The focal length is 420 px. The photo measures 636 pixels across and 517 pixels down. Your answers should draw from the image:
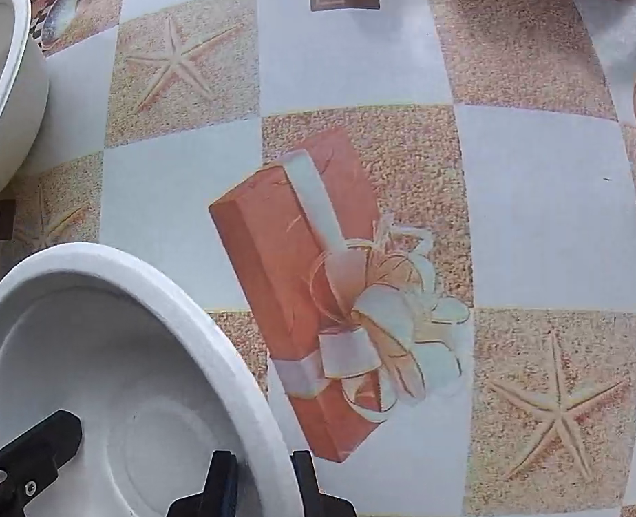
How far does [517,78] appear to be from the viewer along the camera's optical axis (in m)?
0.13

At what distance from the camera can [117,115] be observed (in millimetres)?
148

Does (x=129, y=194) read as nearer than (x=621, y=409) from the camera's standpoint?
No

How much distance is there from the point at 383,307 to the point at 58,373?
0.10m

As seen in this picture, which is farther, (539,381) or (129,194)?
(129,194)

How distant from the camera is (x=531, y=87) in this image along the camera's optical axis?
126mm

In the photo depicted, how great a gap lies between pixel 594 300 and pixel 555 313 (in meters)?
0.02

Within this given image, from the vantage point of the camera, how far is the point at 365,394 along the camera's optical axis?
0.12 metres

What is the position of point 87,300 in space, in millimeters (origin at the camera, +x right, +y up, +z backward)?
(-63, -9, -104)

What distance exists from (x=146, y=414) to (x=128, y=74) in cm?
13.3

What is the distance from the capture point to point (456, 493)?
0.11 meters

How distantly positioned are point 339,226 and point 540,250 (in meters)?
0.06

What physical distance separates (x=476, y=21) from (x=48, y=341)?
18.1cm

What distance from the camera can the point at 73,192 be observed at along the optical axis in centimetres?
14.7

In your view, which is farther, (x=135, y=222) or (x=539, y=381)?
(x=135, y=222)

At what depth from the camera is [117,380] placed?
118mm

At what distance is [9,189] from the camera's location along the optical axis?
0.510 feet

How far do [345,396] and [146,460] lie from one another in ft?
0.22

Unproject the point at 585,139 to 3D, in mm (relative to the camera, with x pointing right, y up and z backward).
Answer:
(91, 46, -121)

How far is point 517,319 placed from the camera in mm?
118

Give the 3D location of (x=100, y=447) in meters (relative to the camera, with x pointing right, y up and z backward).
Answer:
(-0.073, -0.061, -0.118)
